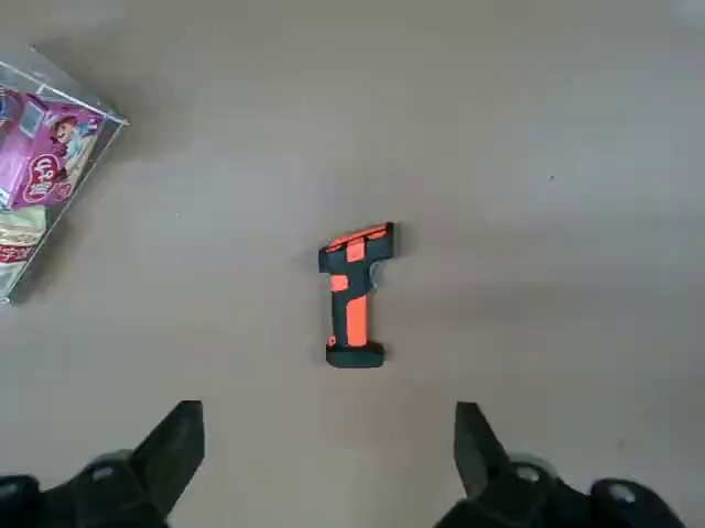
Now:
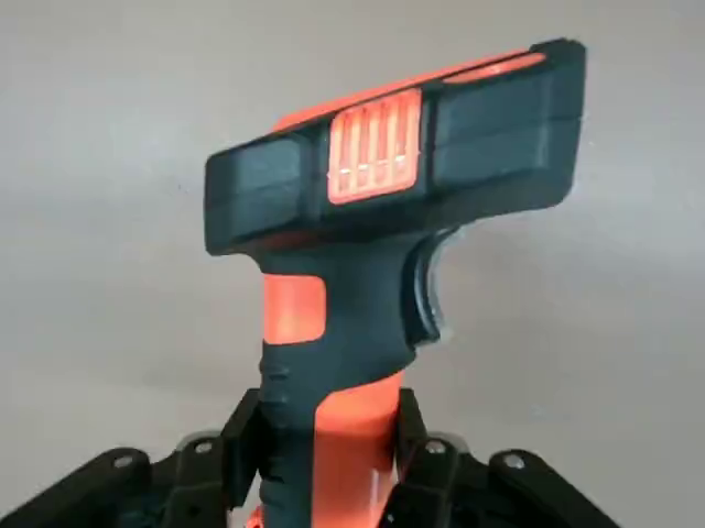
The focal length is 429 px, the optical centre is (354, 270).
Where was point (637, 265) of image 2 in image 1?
[643, 223]
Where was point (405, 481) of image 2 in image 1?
on the gripper
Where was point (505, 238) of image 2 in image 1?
[548, 223]
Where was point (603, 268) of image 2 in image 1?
[619, 230]
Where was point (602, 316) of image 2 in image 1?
[626, 261]
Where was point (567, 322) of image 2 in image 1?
[603, 270]
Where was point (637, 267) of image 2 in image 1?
[643, 224]
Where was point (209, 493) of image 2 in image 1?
on the gripper
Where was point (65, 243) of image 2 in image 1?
[267, 283]
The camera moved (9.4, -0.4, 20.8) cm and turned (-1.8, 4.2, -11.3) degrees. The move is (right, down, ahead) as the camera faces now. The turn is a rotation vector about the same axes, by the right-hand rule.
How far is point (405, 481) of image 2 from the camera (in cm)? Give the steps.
Same point in image 1: it moves with the camera, so can't triangulate
Depth ≈ 9.0 cm
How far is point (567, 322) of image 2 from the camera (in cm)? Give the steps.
Same point in image 1: (603, 270)
Lens distortion: small
Corrected for the turn = (603, 270) rotated by (1.8, -4.2, 11.3) degrees = (559, 301)
Disparity in y = 301 − 322 = -21 px
Pixels from centre = 301 − 270 = 31 px
Depth = (focal length × move down − pixels from centre × move ahead) / disparity = (429 × (-0.4) − 31 × 20.8) / (-21) = (-171.6 − 644.8) / (-21) = -816.4 / (-21) = 38.9 cm
